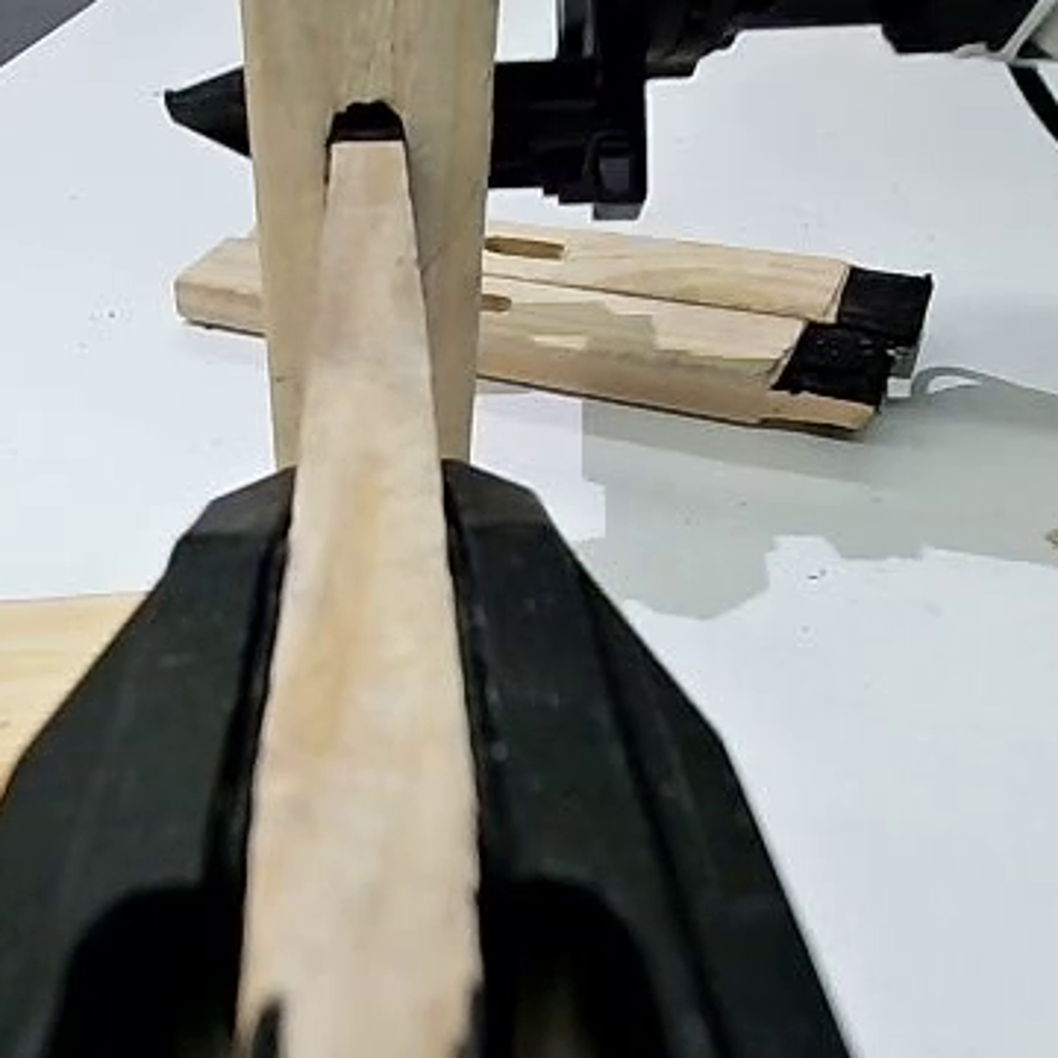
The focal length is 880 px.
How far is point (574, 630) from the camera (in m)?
0.066
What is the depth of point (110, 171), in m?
0.466
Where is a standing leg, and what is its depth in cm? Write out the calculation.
Location: (362, 51)
Edges: (251, 98), (489, 98)
Size in pixels = 489 − 251 = 238 px
Real size ≈ 3.5 cm
Distance from the camera = focal length × real size / size in pixels = 880 × 3.5 / 238 = 12.9 cm
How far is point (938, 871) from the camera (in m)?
0.177
